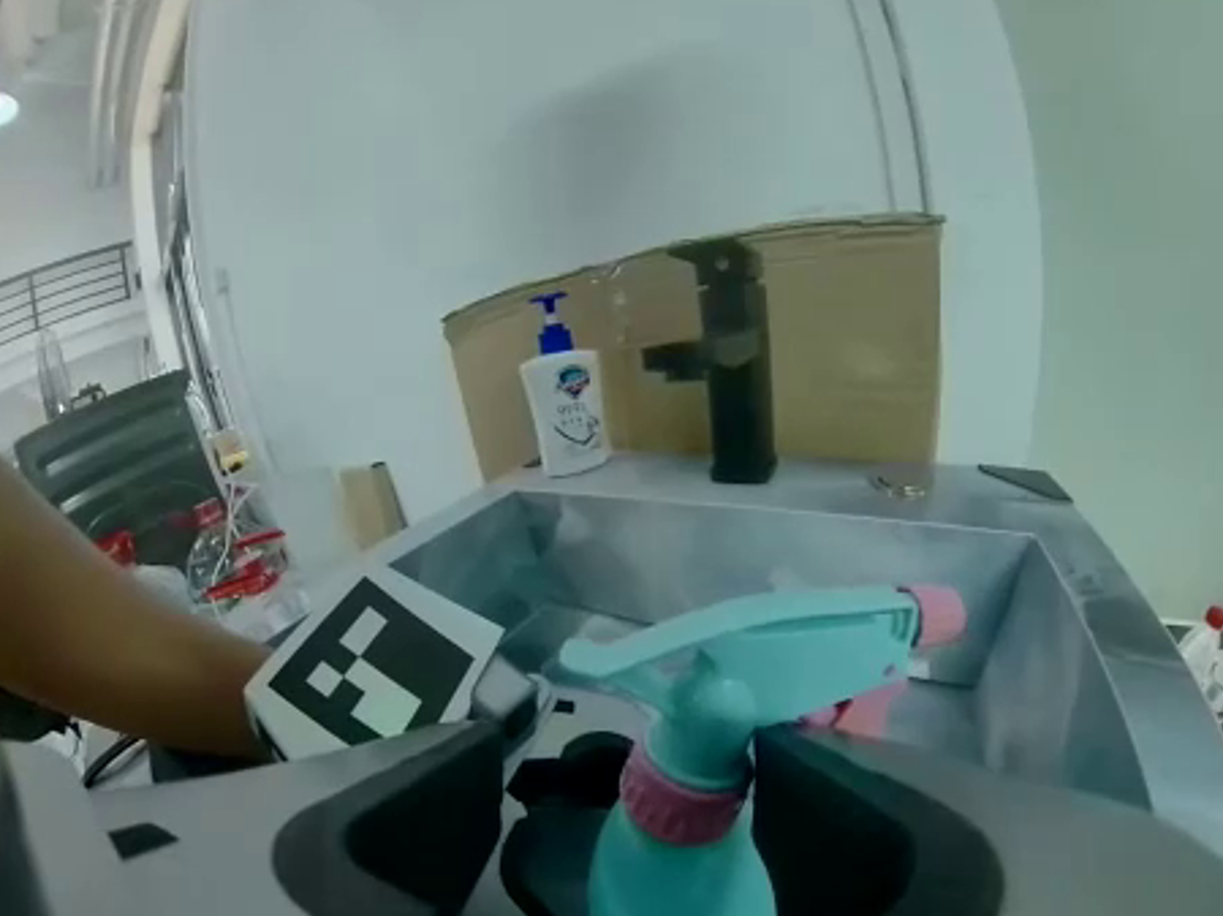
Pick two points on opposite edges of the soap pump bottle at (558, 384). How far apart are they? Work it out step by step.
Real span: about 7.6 cm
Endpoints: (521, 389), (599, 379)
Apparent span = sqrt((599 - 521)^2 + (389 - 379)^2) = 79 px
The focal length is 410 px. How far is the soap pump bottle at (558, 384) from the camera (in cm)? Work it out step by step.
Distance = focal length * real span / apparent span = 410 * 7.6 / 79 = 39.4 cm
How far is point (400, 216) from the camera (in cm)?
52.4
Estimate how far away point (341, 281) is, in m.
0.669
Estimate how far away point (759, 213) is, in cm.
32.3
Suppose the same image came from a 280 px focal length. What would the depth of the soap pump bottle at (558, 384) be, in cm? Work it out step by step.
Distance = focal length * real span / apparent span = 280 * 7.6 / 79 = 26.9 cm
